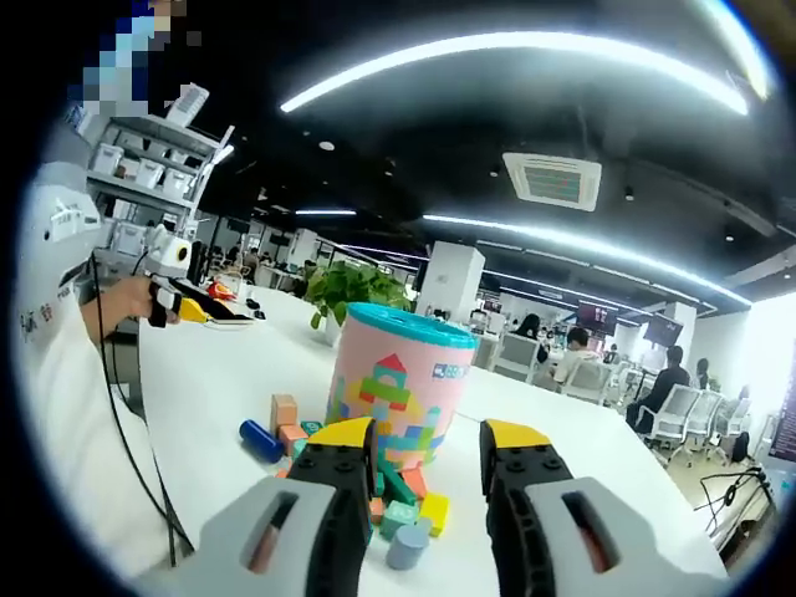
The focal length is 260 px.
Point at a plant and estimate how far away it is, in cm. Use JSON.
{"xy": [355, 291], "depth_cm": 77.9}
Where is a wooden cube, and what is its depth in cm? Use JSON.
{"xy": [284, 411], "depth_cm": 28.3}
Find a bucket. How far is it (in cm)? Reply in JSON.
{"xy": [398, 378], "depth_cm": 30.3}
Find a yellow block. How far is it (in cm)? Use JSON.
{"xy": [434, 510], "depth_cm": 22.1}
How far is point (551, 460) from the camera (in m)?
0.068
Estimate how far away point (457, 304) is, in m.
5.505
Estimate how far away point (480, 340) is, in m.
3.258
